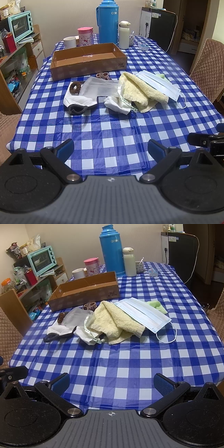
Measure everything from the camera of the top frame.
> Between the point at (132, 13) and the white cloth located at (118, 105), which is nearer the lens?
the white cloth located at (118, 105)
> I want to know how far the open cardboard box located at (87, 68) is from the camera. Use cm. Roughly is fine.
51 centimeters
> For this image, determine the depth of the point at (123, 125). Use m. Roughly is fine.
0.37 meters
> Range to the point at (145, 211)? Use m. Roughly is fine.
0.04 meters
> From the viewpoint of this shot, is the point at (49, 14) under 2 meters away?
yes
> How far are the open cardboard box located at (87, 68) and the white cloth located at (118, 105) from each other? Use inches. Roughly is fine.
10 inches
